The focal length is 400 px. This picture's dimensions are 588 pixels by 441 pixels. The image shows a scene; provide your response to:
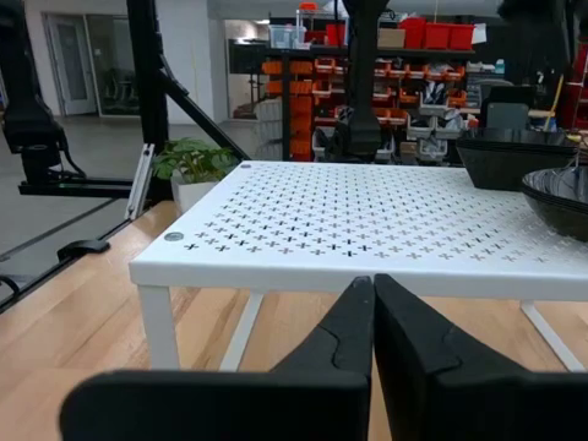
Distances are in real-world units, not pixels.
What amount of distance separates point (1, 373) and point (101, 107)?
414.8 cm

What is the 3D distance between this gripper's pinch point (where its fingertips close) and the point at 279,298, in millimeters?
353

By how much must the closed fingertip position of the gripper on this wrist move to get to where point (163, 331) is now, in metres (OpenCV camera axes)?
(-0.089, 0.040, 0.111)

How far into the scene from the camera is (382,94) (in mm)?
2064

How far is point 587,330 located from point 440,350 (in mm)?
436

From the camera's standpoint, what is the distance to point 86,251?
22.08 inches

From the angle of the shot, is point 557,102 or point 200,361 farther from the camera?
point 557,102

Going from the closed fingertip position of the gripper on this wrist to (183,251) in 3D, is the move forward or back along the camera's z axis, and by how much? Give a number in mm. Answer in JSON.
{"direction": "forward", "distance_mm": 104}

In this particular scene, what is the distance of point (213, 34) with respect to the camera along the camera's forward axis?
3674 millimetres

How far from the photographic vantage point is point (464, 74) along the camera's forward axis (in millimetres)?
2085

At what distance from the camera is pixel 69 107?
12.920 ft

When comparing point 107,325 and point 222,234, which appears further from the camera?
point 107,325

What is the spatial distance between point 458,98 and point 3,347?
2192mm

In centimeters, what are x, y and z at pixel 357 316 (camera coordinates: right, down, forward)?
(1.2, 1.9, 7.7)

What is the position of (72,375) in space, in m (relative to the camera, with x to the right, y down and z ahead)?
(-0.185, 0.130, 0.347)

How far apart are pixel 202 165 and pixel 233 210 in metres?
0.42

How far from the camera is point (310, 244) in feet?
0.73

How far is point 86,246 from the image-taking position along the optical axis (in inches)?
22.23

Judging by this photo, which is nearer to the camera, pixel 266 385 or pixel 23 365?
pixel 266 385

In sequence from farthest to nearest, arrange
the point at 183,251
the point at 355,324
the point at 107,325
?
the point at 107,325, the point at 183,251, the point at 355,324

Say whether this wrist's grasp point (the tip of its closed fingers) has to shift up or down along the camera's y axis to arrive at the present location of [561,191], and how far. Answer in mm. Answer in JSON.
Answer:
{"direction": "up", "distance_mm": 39}

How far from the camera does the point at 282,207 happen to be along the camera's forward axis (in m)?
0.28

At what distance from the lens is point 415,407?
64 millimetres

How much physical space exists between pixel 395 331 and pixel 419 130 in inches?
81.53

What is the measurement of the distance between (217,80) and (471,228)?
3.88 m

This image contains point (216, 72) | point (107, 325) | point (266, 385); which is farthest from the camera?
point (216, 72)

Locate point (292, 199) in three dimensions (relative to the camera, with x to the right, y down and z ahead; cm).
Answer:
(-0.1, -1.6, 30.0)
